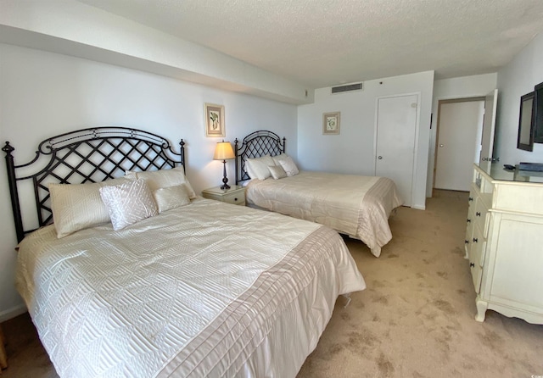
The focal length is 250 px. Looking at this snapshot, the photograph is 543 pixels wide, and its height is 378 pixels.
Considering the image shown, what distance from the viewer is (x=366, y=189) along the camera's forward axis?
3168 mm

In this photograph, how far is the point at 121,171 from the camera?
256 cm

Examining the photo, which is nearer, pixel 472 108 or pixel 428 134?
pixel 428 134

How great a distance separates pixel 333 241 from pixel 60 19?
2523 mm

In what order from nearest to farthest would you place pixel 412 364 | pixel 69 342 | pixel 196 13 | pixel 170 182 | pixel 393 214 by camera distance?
pixel 69 342 → pixel 412 364 → pixel 196 13 → pixel 170 182 → pixel 393 214

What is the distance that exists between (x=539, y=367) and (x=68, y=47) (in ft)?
12.7

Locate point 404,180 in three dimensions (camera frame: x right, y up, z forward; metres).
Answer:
(2.46, 0.15, 4.64)

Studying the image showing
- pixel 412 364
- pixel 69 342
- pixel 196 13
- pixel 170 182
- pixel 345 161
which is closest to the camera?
pixel 69 342

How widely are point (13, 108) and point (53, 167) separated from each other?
0.49 metres

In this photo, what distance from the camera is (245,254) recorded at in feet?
4.87

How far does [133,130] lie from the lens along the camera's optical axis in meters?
2.60

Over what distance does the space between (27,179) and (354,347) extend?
108 inches

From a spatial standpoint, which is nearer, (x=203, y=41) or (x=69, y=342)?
(x=69, y=342)

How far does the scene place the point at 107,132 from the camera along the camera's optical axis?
243 centimetres

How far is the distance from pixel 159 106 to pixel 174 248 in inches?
76.9

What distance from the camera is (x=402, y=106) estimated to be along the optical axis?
4.43m

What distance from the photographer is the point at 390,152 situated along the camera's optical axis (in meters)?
4.69

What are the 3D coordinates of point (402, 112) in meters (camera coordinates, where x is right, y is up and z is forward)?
(2.33, 1.36, 4.45)

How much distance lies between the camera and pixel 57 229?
1815 millimetres

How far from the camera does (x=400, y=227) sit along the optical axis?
3.71m

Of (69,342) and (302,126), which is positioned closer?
(69,342)

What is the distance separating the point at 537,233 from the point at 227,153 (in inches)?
118

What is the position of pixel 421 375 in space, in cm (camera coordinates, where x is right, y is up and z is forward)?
(85, -107, 143)
